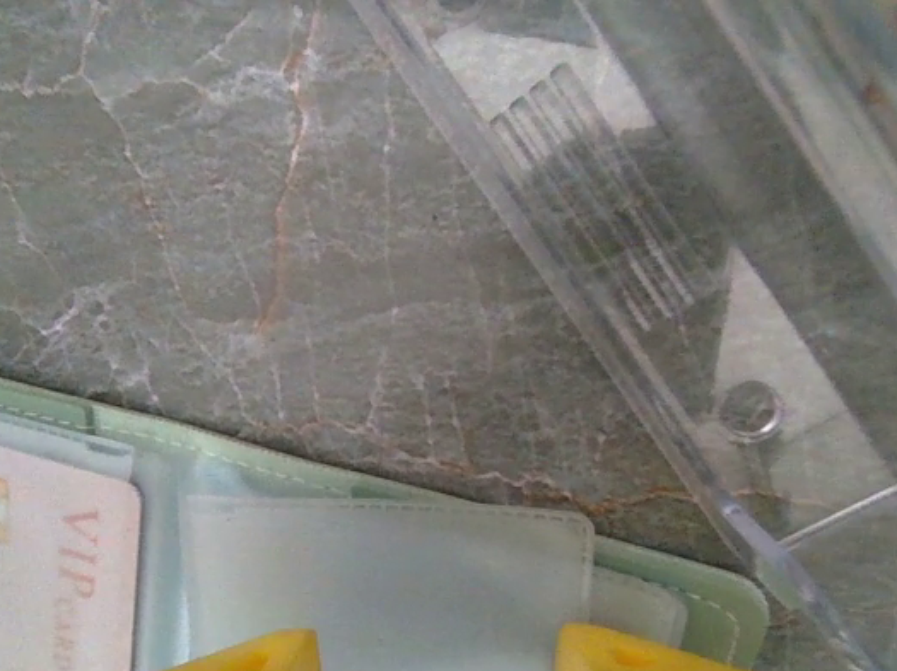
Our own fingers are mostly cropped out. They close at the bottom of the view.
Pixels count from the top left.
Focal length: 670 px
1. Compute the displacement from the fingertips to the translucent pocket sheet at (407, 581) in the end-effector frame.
Left: 0.004 m / up: 0.005 m / forward: 0.010 m.
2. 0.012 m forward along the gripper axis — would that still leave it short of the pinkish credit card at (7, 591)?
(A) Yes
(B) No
(A) Yes
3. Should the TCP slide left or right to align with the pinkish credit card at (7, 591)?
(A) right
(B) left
(B) left
